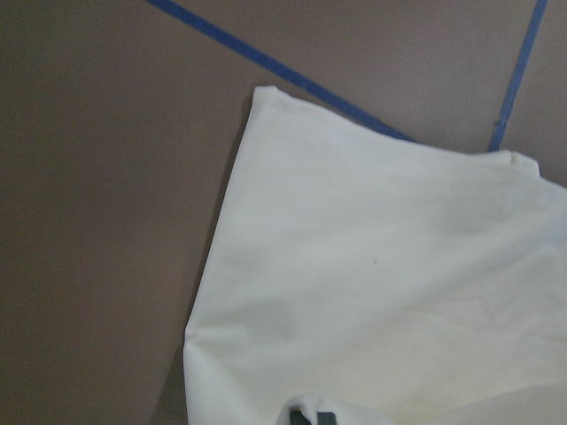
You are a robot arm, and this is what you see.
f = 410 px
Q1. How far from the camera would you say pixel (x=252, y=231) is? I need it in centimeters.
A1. 29cm or so.

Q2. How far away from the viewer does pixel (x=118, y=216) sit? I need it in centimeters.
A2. 28cm.

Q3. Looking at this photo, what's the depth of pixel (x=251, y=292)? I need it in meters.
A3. Around 0.29m.

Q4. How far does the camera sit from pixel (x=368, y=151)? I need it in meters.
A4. Maybe 0.31m.

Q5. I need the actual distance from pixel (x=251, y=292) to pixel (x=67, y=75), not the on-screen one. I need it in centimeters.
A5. Roughly 20cm.

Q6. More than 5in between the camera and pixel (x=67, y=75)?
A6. Yes.

